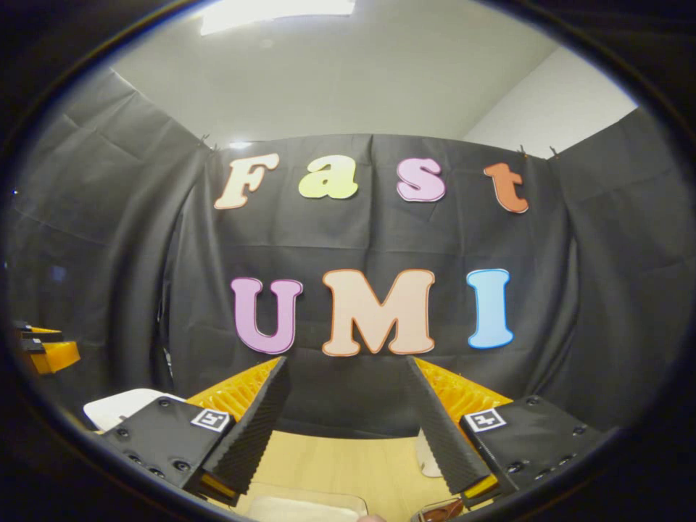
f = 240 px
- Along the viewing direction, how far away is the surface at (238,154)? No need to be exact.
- 0.96 m
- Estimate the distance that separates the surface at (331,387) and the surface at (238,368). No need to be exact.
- 0.36 m
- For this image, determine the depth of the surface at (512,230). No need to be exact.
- 0.76 m
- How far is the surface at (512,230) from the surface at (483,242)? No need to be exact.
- 0.16 m
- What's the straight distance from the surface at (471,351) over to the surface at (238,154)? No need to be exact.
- 1.42 m
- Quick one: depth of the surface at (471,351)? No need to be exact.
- 0.70 m
